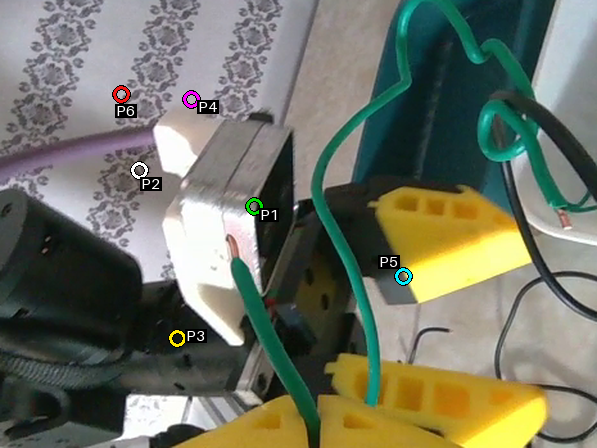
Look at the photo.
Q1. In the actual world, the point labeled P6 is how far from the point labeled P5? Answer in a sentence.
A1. Measured point to point, the point labeled P6 and the point labeled P5 are 0.67 metres apart.

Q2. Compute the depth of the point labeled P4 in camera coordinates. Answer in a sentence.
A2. Looking through the camera, the point labeled P4 is about 0.82 metres away.

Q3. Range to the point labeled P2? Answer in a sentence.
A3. The point labeled P2 has a depth from the camera of 0.79 metres.

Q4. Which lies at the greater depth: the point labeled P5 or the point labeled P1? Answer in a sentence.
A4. Ranking the point labeled P5 and the point labeled P1 by depth, the farther comes out as the point labeled P5.

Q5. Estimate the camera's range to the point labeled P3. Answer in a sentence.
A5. The depth of the point labeled P3 is 0.21 metres.

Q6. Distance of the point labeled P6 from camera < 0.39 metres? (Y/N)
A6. N

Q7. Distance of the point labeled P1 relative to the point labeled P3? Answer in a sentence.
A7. Between the point labeled P3 and the point labeled P1, the distance is 0.09 metres.

